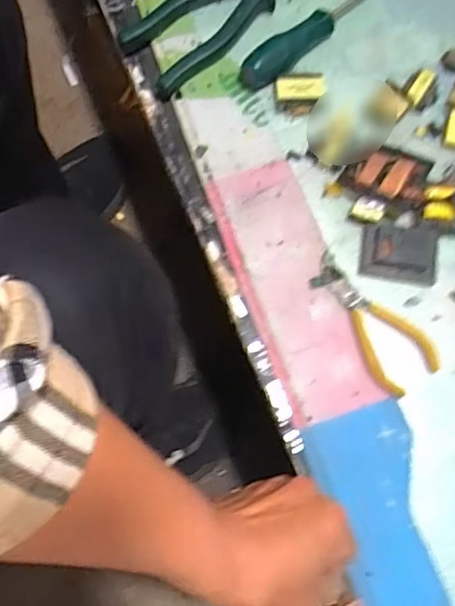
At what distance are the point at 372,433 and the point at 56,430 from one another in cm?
26.8

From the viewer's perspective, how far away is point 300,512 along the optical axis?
352 mm

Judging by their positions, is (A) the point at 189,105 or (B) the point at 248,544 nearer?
(B) the point at 248,544

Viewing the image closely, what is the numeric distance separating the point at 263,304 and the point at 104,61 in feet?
1.639

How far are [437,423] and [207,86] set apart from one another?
0.327 meters

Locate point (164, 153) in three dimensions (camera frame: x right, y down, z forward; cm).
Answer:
(-5.3, -12.7, 48.5)

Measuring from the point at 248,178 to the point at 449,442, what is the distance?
0.816 feet

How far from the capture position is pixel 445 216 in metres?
0.462

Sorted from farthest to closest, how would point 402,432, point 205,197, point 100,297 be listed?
point 205,197 → point 402,432 → point 100,297

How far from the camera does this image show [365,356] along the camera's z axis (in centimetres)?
44.3

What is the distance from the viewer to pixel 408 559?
0.414 metres

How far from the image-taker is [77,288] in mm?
291

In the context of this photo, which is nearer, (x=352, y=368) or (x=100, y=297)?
(x=100, y=297)

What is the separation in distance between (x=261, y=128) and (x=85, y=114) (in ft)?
1.375

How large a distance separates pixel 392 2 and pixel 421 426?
37.0 cm

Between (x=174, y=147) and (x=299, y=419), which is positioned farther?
(x=174, y=147)

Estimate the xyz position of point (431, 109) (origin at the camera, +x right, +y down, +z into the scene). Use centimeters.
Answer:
(17.3, -16.5, 49.5)

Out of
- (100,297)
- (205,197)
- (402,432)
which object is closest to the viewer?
(100,297)

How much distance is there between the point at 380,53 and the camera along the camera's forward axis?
50.6 centimetres

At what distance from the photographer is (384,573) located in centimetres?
41.0

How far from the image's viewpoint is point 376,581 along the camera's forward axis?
40.8cm

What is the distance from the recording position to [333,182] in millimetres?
471

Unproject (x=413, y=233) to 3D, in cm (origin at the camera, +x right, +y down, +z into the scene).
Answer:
(14.3, -5.5, 45.5)
